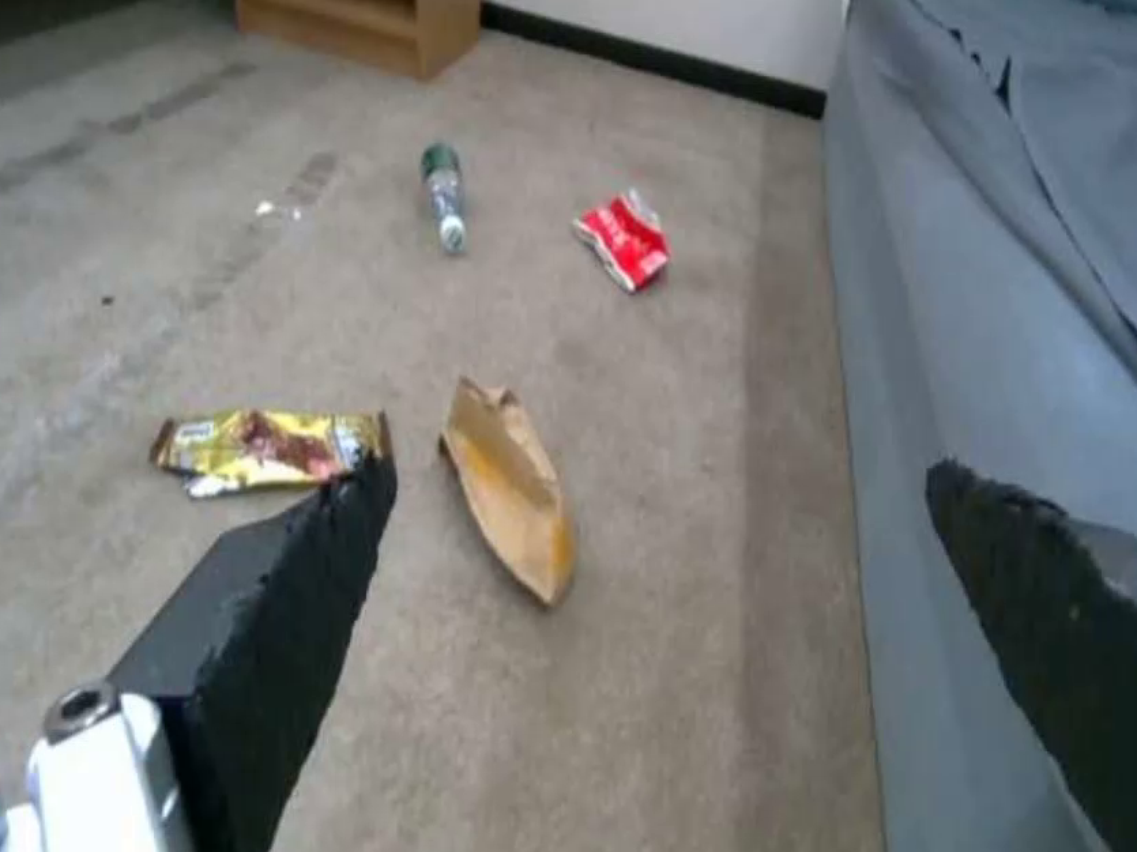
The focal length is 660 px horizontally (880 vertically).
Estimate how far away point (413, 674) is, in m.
0.489
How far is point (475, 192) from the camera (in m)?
1.020
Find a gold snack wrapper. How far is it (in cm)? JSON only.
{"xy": [264, 445], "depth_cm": 58.8}
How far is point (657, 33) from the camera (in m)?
1.532
